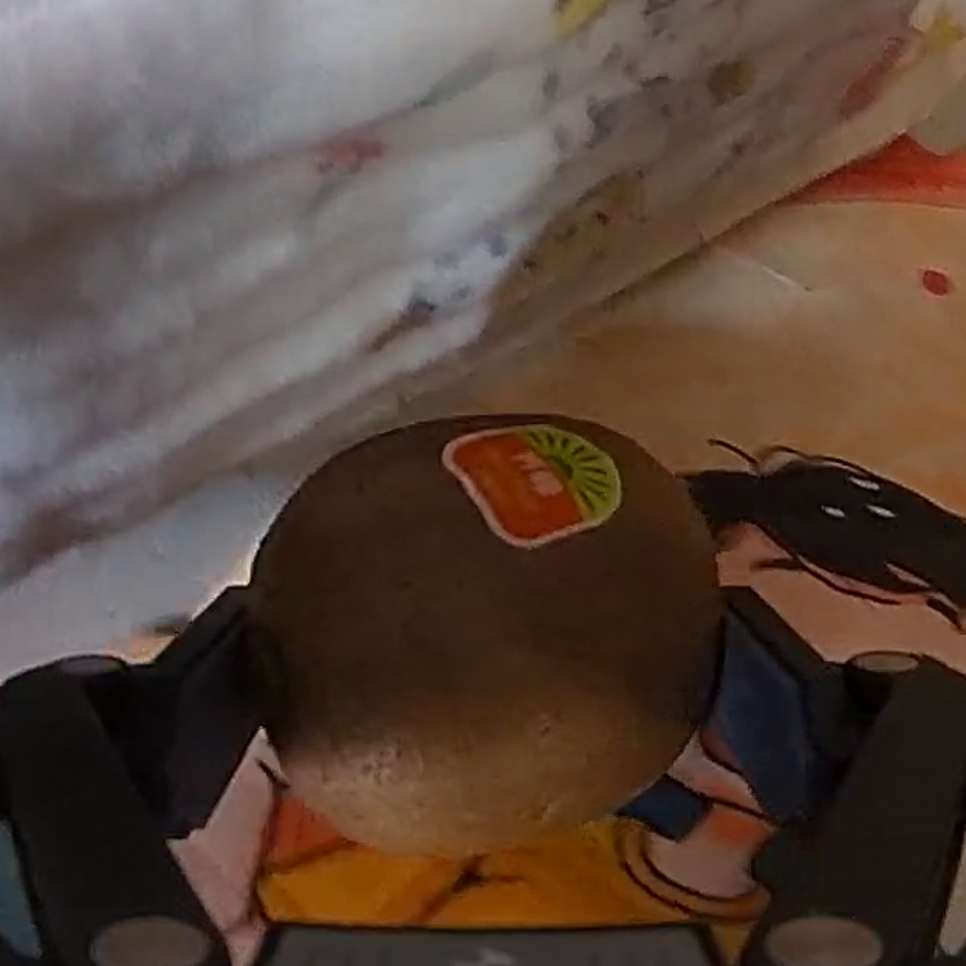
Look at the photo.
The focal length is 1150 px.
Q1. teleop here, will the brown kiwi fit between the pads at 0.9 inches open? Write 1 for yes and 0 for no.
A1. 0

